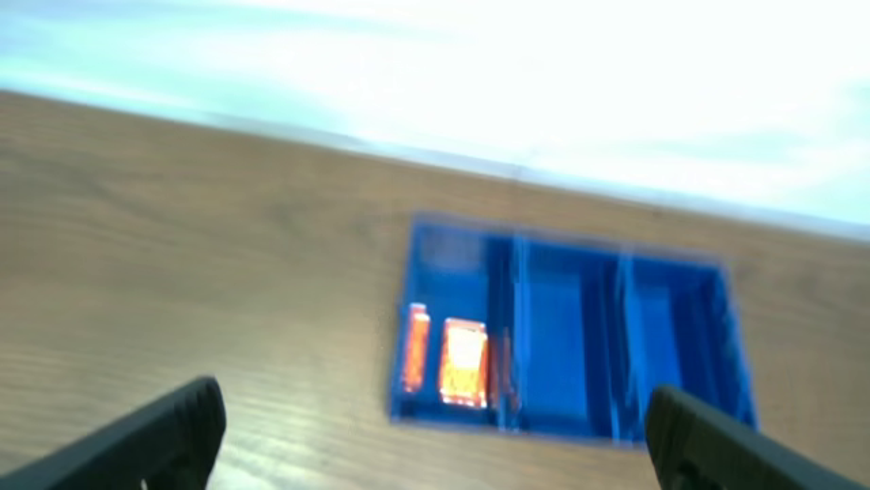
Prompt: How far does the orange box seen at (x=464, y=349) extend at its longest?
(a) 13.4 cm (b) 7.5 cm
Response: (b) 7.5 cm

